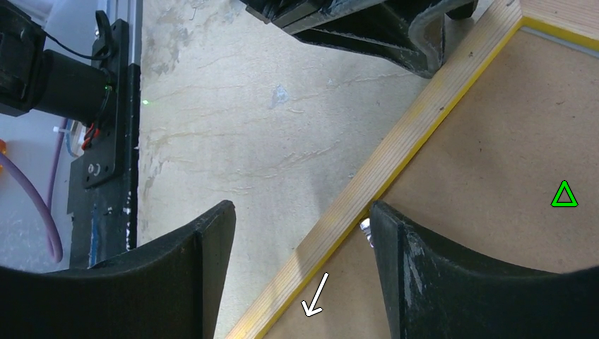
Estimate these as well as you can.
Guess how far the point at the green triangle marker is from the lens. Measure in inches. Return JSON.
{"answer_in": 4.5}

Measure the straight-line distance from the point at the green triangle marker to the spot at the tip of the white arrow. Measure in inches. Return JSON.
{"answer_in": 5.0}

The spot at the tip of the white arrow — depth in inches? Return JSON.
{"answer_in": 6.4}

